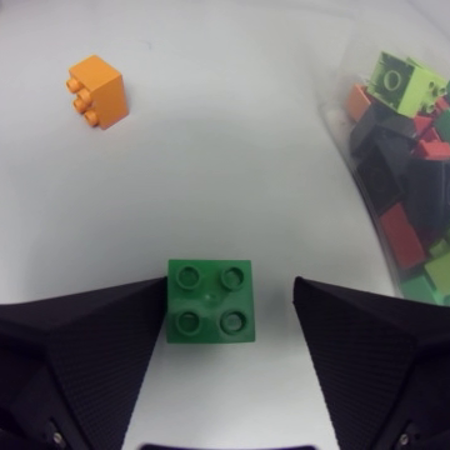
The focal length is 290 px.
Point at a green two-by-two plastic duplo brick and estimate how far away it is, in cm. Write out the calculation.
Pixel: (210, 300)
Edges: (168, 301), (253, 301)
Size in pixels = 253 - 168 = 85 px
Real size ≈ 3.1 cm
Distance = focal length * real size / size in pixels = 290 * 3.1 / 85 = 10.6 cm
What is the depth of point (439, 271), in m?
0.095
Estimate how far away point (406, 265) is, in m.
0.117
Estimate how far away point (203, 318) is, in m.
0.096
